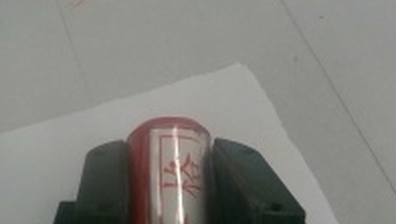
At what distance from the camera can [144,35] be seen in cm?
18.0

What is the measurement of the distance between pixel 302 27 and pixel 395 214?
0.082 metres

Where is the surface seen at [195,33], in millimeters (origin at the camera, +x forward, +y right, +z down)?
(184, -2, -32)

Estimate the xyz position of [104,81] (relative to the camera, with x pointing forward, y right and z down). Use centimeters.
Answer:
(16.6, -3.6, -1.2)

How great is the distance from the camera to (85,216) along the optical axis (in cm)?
7.0

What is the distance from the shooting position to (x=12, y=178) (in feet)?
0.460

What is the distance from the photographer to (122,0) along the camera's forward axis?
186 mm

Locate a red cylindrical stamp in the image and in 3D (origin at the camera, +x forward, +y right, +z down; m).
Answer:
(173, 214), at (0.085, -0.005, 0.020)

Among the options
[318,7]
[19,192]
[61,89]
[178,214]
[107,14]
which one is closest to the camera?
[178,214]

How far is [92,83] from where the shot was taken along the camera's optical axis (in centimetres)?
16.4

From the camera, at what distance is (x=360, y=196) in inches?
6.35

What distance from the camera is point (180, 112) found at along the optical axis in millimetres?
164

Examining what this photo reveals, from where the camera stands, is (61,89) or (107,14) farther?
(107,14)

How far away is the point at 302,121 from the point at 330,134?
11mm

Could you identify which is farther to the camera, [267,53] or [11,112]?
[267,53]

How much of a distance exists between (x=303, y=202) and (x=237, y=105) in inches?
1.66

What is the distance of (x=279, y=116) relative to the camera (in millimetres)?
172
